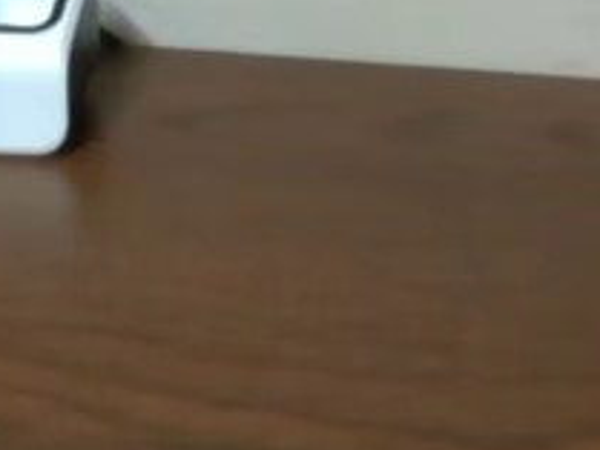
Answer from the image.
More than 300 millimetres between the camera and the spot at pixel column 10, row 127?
Yes
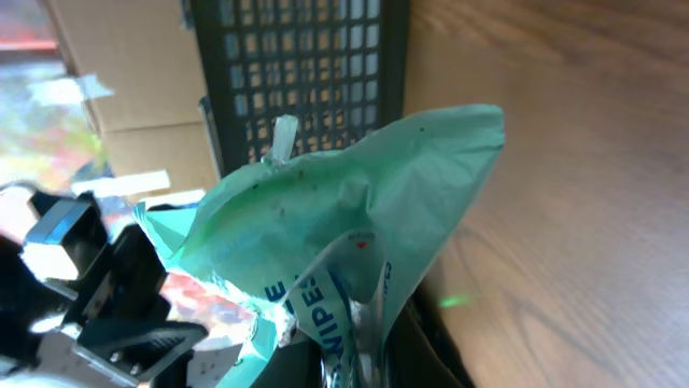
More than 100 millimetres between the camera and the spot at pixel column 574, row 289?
Yes
